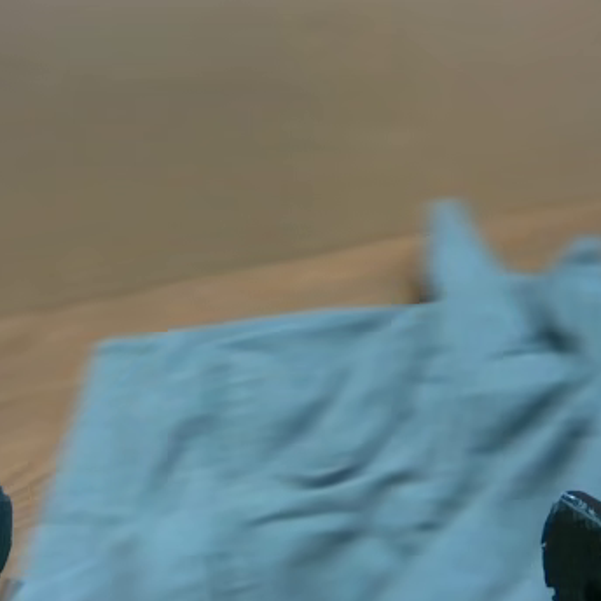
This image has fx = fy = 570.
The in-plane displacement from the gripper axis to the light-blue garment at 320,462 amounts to 2 cm to the right and 16 cm down.
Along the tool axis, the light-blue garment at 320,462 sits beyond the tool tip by 19 cm.
